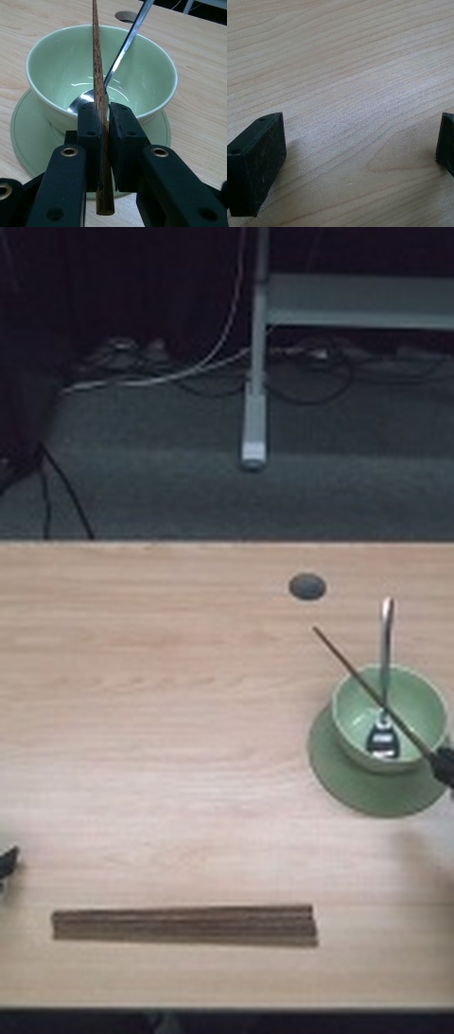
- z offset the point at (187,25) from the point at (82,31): 0.19 metres.
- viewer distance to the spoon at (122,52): 0.20 metres.
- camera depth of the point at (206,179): 0.19 metres.
